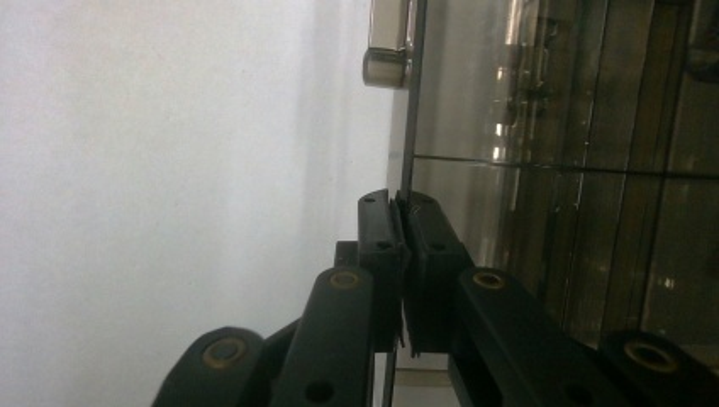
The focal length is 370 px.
The camera's distance to point (338, 138) comes out to 14.7 cm.
Point (99, 122) lies at roughly 13.7 cm from the camera.
Of point (536, 263) and point (431, 97), the one in front from the camera's view is point (431, 97).
Measured in 3D, the distance from point (155, 387) to point (536, 263) is 17.0 cm.
The vector from point (338, 138) to point (148, 287) has a length of 9.7 cm.
Looking through the camera, point (148, 287) is about 14.7 cm away.
